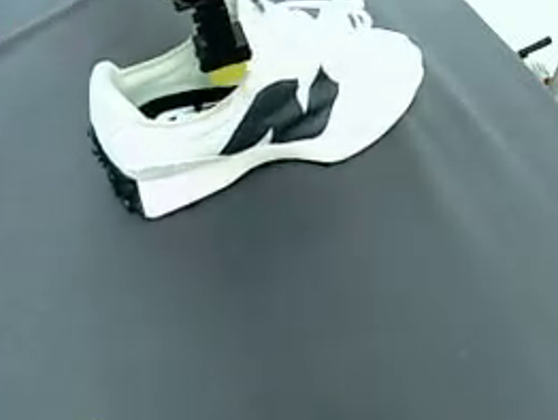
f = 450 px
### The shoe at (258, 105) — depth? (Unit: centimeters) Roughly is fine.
approx. 31 cm

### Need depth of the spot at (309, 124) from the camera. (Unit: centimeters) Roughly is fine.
approx. 34 cm

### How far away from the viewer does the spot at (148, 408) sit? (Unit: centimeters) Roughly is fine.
approx. 27 cm

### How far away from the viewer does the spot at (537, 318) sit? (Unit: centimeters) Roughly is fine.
approx. 31 cm

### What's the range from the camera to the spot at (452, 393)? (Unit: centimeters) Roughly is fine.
approx. 28 cm

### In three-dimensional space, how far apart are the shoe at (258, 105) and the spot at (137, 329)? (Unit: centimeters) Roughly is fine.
approx. 18 cm

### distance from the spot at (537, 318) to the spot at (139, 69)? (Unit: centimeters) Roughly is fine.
approx. 36 cm

